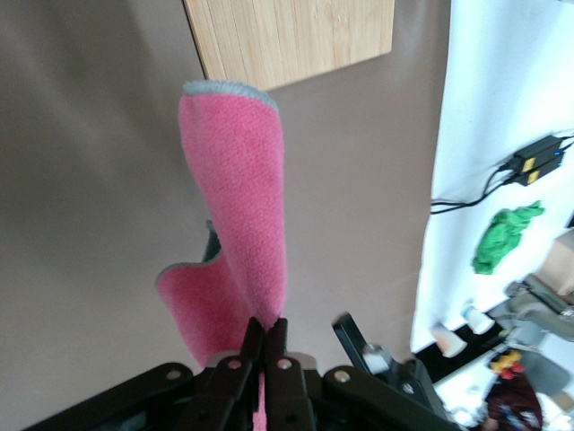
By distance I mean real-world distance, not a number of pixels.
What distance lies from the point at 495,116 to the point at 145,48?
0.607 metres

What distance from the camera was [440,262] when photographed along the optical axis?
0.899 metres

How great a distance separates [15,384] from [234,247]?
58.7cm

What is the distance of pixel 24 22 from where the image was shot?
0.295 m

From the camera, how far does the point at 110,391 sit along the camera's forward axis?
104 millimetres

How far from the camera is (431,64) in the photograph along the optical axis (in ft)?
1.667

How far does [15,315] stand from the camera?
45.3 cm

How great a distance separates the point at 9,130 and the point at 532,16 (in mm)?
716

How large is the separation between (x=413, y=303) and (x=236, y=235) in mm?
940

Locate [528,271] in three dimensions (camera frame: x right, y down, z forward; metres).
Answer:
(0.862, 0.188, 1.244)

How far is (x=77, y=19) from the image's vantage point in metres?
0.307

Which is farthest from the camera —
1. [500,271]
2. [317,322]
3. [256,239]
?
[500,271]

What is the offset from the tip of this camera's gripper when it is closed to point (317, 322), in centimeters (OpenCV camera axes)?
(7.4, 17.8, 64.4)

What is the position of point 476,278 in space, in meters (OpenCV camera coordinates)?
(0.580, 0.184, 1.072)

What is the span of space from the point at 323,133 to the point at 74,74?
30.4cm

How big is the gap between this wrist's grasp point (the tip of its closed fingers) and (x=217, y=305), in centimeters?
3.9

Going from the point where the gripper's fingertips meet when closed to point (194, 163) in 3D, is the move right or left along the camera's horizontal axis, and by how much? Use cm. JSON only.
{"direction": "left", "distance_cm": 3.0}

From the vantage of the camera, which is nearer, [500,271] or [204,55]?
[204,55]

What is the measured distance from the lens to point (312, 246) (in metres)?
0.634

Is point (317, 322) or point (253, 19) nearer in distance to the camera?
point (253, 19)

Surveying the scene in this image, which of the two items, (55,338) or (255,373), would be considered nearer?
(255,373)

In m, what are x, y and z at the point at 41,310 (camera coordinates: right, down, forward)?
(-0.335, 0.122, 0.465)

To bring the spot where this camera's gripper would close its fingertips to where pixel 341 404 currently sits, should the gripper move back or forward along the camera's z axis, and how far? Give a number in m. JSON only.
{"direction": "back", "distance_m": 0.060}

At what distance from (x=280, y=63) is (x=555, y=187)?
2.972 feet

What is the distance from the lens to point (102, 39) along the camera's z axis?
0.323m

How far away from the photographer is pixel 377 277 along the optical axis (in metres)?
0.804

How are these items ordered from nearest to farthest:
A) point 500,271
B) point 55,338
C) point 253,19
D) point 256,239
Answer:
point 256,239 < point 253,19 < point 55,338 < point 500,271
